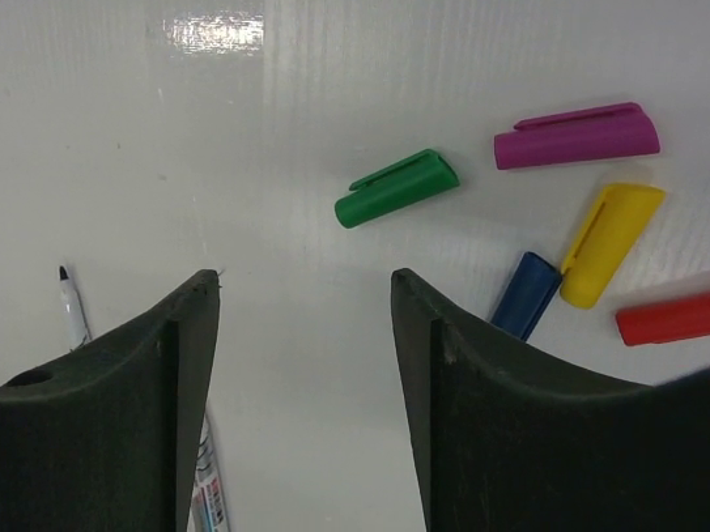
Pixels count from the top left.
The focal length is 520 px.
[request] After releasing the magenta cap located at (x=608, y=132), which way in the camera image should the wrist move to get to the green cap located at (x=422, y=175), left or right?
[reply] left
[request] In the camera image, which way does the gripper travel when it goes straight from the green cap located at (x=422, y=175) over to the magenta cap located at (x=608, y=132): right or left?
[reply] right
